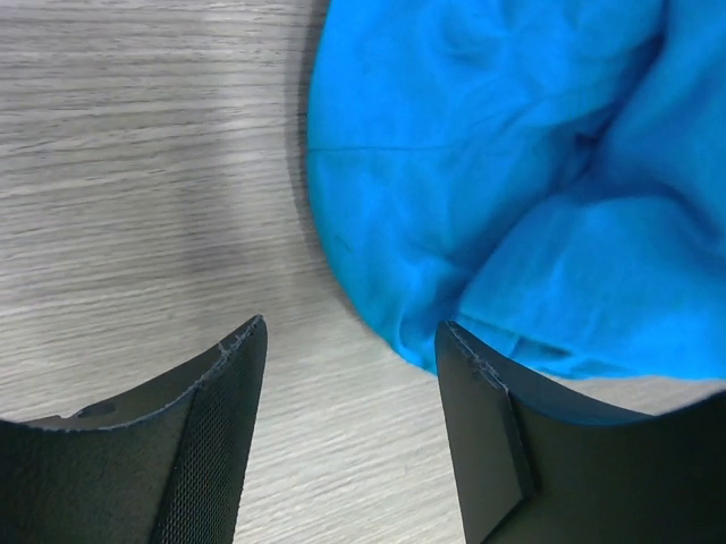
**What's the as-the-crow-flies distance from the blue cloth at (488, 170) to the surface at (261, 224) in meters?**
0.090 m

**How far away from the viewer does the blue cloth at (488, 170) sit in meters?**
0.175 m

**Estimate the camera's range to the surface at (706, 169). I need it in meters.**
0.145 m

